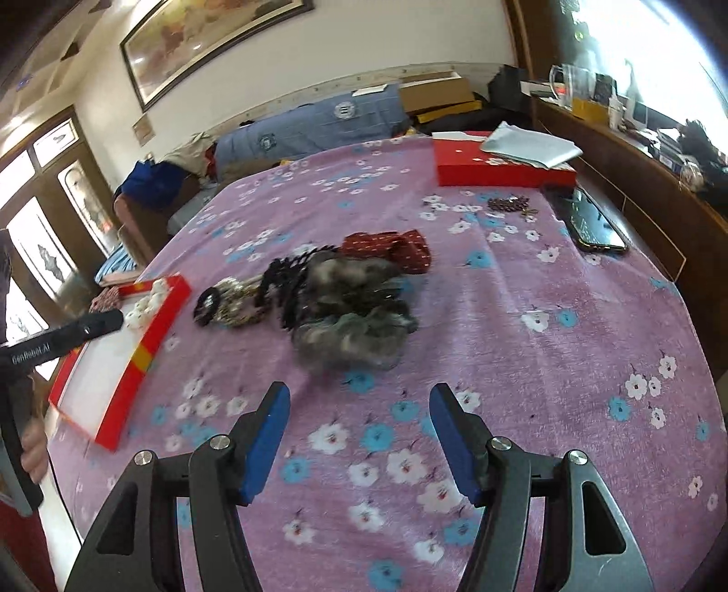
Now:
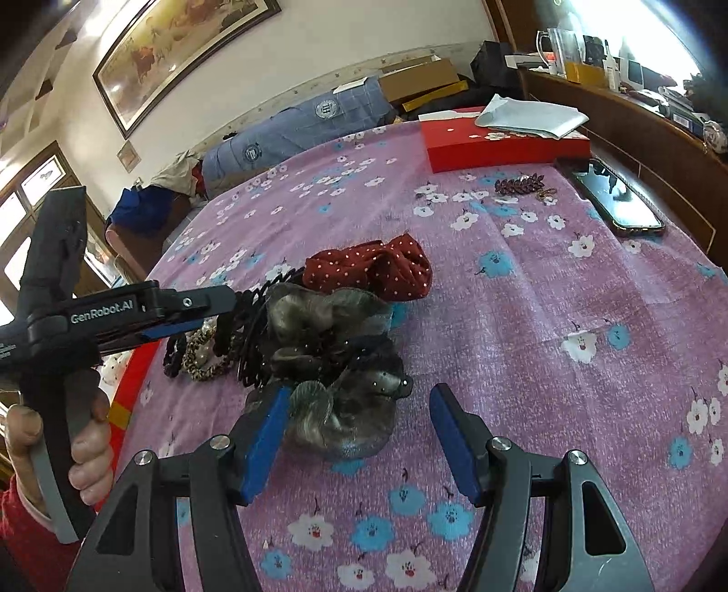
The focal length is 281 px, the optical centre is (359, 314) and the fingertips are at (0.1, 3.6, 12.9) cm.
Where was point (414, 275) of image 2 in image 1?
[419, 257]
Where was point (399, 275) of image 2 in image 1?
[410, 255]
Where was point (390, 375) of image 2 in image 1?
[403, 317]
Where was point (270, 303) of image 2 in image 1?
[314, 263]
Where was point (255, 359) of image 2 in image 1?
[296, 305]
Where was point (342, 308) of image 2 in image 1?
[374, 269]
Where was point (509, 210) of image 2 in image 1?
[496, 223]
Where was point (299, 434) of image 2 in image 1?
[337, 349]
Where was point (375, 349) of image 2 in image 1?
[396, 298]
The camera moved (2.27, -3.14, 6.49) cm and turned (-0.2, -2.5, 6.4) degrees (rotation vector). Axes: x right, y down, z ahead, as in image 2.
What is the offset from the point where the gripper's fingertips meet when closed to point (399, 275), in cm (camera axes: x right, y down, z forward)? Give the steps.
In image 1: (410, 255)
Lens distortion: small
Corrected for the turn = (410, 255) rotated by (0.2, 2.5, -6.4) degrees = (416, 247)
Parallax in y = 247 - 275 = -28 px
Pixels from centre = 247 - 314 = -67 px
Depth = (focal length × move down - pixels from centre × move ahead) / parallax = (281 × (-3.14) - (-67) × 6.49) / (-28) = (-882.34 - (-434.83)) / (-28) = -447.51 / (-28) = 16.0 cm
Right of the camera = (x - centre x) × depth / focal length = (399 - 359) × 16.0 / 281 = 2.3 cm
Down from the camera = (y - centre y) × depth / focal length = (275 - 314) × 16.0 / 281 = -2.2 cm
Offset = (right, down, depth) - fingertips = (2.3, -2.2, 16.0) - (0.1, 3.6, 12.9) = (2.2, -5.8, 3.1) cm
Between the fingers? no
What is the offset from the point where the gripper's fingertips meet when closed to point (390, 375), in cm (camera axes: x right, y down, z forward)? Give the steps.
In image 1: (403, 317)
Lens distortion: small
Corrected for the turn = (403, 317) rotated by (0.2, 2.5, -6.4) degrees = (416, 310)
Parallax in y = 310 - 375 = -65 px
Pixels from centre = 310 - 314 = -4 px
Depth = (focal length × move down - pixels from centre × move ahead) / parallax = (281 × (-3.14) - (-4) × 6.49) / (-65) = (-882.34 - (-25.96)) / (-65) = -856.38 / (-65) = 13.2 cm
Right of the camera = (x - centre x) × depth / focal length = (390 - 359) × 13.2 / 281 = 1.5 cm
Down from the camera = (y - centre y) × depth / focal length = (375 - 314) × 13.2 / 281 = 2.9 cm
Offset = (right, down, depth) - fingertips = (1.5, 2.9, 13.2) - (0.1, 3.6, 12.9) = (1.4, -0.7, 0.3) cm
Between the fingers? yes
